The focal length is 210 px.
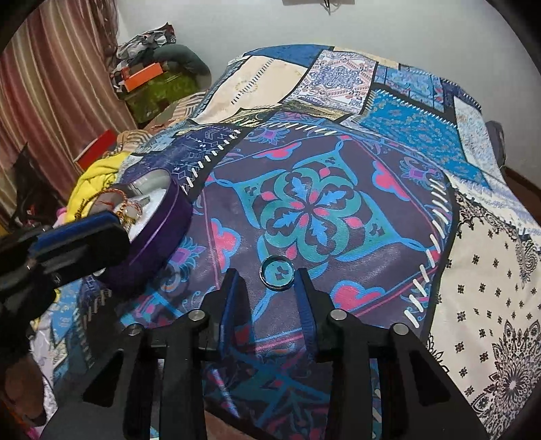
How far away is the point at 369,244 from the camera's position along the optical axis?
0.112 meters

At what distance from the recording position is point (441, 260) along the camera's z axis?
10.3 cm

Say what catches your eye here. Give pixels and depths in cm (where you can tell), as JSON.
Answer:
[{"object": "silver band ring", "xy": [277, 272]}, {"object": "box", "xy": [161, 216], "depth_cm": 12.7}]

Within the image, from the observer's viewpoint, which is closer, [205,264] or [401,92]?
[205,264]

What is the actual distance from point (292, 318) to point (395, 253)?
7.0cm

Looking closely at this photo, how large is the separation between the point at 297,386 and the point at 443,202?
15.1 centimetres

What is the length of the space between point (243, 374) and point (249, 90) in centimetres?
51.2

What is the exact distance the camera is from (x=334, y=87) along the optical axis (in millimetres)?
391

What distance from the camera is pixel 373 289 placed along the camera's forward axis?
0.103m

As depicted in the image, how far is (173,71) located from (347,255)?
1.665 meters

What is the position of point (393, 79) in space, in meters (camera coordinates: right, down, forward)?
(0.310, -0.353, 0.371)

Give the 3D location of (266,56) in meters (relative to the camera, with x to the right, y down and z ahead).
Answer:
(-0.006, -0.454, 0.456)

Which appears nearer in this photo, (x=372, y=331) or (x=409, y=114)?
(x=372, y=331)

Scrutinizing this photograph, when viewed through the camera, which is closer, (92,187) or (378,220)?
(378,220)

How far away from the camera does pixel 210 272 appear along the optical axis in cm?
12.7

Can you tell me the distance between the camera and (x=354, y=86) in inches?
15.11

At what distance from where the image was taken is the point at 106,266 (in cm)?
7.1

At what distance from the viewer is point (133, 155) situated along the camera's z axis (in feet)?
1.066
